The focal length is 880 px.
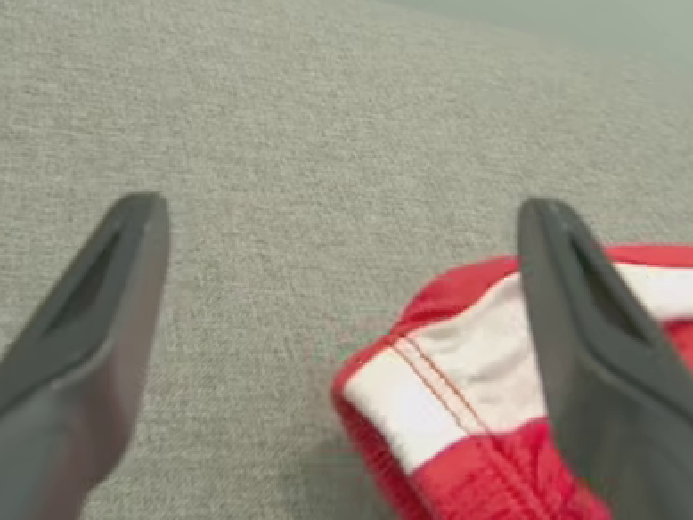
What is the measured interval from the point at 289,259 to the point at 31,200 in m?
0.07

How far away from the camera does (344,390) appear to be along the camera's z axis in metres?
0.17

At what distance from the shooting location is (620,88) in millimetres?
436

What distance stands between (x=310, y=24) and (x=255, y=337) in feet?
0.63

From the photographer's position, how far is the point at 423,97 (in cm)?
33.8

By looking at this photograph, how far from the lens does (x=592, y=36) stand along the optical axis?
2.732 ft

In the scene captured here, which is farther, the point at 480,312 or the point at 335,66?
the point at 335,66

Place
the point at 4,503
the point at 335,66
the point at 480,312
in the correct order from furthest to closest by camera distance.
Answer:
1. the point at 335,66
2. the point at 480,312
3. the point at 4,503

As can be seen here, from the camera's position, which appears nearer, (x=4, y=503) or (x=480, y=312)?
(x=4, y=503)

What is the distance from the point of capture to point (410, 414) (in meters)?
0.16

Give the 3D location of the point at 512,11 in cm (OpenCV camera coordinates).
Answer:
(15.2, -22.9, 79.0)

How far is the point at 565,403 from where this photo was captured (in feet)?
0.29

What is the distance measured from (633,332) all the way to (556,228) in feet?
0.06

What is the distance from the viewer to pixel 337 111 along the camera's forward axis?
30.4 centimetres

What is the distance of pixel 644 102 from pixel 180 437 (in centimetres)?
32.5

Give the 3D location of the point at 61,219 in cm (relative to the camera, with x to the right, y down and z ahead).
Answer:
(-7.2, -1.0, 21.7)

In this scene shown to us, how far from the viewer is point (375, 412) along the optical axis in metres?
0.17

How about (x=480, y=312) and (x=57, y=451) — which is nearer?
(x=57, y=451)

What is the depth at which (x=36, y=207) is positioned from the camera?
0.710ft

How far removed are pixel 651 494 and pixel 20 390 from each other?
0.05 metres

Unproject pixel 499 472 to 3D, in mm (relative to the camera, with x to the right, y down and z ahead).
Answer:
(27, 37, 157)

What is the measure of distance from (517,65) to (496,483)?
29.1cm

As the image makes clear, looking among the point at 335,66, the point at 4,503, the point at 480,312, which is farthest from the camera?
the point at 335,66
